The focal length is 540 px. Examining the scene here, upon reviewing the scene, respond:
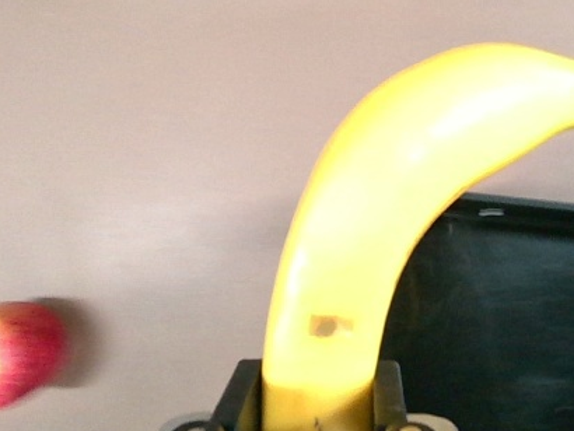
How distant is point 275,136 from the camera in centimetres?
40.2

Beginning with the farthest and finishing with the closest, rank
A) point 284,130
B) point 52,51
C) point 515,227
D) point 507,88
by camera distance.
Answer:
point 52,51
point 284,130
point 515,227
point 507,88

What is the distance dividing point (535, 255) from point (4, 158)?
1.349ft

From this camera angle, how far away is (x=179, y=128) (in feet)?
1.378

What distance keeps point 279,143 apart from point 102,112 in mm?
143

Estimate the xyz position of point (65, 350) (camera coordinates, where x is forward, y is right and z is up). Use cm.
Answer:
(43.8, -16.8, -10.3)

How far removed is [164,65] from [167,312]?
18.8 cm

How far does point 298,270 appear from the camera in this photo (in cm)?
14.2

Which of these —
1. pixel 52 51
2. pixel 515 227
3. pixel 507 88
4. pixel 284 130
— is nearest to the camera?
pixel 507 88

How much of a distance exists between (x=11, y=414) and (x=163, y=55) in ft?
1.001

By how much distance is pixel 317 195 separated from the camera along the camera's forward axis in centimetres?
14.4

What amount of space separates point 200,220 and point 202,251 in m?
0.023

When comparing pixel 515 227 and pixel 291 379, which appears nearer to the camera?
pixel 291 379

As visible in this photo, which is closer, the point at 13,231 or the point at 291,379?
the point at 291,379

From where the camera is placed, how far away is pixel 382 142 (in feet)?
0.457

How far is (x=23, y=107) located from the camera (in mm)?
453

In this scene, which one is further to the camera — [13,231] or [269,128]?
[13,231]

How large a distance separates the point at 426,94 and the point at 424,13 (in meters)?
0.269

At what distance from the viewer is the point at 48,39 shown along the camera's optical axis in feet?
1.472

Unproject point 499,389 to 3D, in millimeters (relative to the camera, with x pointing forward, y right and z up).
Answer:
(360, 146, -120)

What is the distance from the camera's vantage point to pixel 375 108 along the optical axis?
0.473 feet

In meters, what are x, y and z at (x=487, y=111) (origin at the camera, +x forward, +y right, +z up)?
(0.136, 0.052, 0.027)

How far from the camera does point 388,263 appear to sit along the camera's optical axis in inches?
5.57
